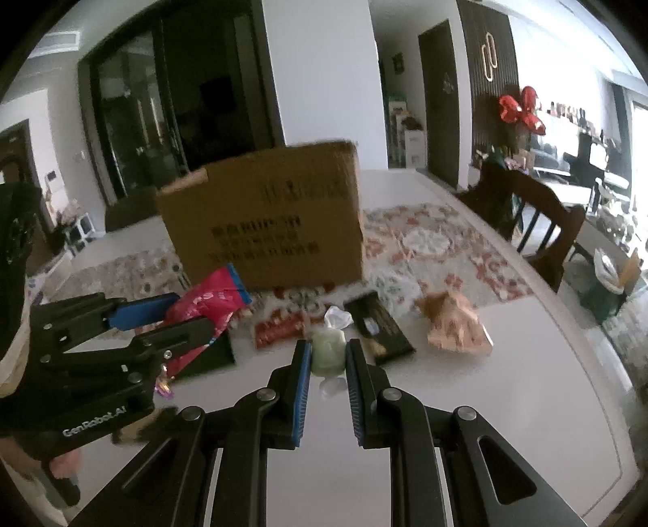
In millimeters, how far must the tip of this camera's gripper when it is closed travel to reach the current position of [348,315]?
23

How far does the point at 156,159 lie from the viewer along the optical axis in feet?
4.433

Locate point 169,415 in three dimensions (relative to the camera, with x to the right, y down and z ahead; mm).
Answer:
(-148, 127, 172)

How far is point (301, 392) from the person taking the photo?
0.253ft

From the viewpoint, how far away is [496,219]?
56.5 centimetres

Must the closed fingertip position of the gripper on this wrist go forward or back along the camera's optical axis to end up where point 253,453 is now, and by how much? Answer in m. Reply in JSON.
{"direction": "back", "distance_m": 0.081}

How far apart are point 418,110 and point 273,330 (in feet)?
12.796

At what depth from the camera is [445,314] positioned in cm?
19.2

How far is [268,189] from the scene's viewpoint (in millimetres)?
224

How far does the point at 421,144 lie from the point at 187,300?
3.742m

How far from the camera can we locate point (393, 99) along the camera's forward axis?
10.521ft

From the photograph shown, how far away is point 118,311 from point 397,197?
52.4cm

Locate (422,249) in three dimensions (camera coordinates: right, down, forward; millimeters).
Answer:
(135, -42, 338)

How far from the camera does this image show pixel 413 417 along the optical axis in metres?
0.060

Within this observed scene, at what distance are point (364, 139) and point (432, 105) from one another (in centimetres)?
222.6

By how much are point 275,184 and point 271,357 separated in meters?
0.165

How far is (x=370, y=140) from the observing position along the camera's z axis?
1.308 meters

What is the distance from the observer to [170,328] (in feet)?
0.361

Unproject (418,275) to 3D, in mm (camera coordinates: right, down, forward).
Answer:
(112, -5, 296)

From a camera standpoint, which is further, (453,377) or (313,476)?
(453,377)

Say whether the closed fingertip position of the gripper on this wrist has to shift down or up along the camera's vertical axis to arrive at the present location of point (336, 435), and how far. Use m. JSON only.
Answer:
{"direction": "down", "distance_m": 0.081}

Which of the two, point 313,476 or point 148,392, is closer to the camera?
point 148,392

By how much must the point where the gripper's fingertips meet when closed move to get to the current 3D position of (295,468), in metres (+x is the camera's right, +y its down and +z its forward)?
(-0.025, 0.101, 0.013)

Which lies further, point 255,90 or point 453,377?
point 255,90

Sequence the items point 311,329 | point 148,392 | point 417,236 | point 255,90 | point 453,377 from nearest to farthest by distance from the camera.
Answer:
point 148,392 → point 453,377 → point 311,329 → point 417,236 → point 255,90

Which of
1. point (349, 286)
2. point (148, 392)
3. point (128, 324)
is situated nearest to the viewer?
point (148, 392)
